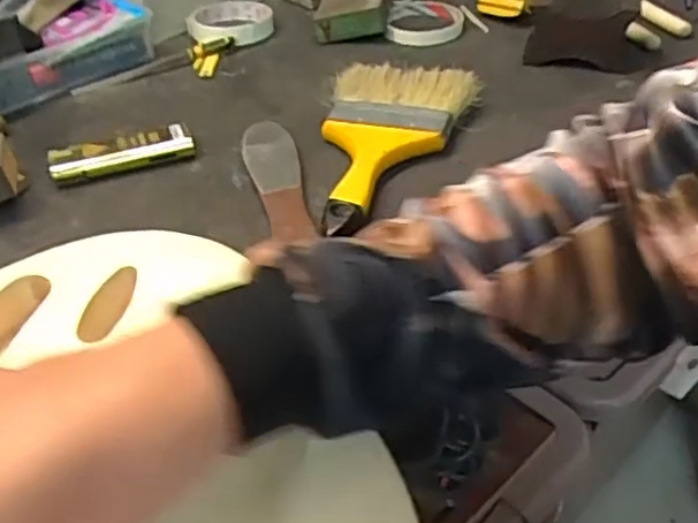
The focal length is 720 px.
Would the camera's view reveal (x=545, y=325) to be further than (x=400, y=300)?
Yes

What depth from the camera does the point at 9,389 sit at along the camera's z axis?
0.267 meters

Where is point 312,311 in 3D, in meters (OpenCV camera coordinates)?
(-0.013, 0.019, 0.265)

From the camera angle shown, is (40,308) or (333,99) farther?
(333,99)

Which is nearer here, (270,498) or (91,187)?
(270,498)

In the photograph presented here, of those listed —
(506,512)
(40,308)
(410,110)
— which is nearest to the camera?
(40,308)

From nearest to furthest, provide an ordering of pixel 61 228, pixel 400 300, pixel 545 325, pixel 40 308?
pixel 400 300
pixel 545 325
pixel 40 308
pixel 61 228

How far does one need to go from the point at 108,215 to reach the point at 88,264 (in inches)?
4.33

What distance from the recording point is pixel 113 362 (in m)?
0.265

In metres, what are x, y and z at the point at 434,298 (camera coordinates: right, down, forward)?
(0.035, 0.015, 0.295)

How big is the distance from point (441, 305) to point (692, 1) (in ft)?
2.005

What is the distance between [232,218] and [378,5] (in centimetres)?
31.5

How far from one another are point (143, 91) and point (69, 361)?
1.399ft

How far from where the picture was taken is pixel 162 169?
1.823 ft

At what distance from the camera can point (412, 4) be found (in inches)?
29.83

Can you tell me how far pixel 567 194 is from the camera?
318 mm

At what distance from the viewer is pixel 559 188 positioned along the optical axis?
0.320 m

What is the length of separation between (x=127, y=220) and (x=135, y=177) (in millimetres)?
45

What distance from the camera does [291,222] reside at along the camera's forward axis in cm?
48.4

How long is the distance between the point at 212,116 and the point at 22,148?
15.8cm

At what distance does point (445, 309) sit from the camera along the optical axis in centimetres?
29.6

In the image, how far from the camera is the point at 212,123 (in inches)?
24.20

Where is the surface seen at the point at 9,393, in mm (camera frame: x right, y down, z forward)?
(-127, 49, 265)
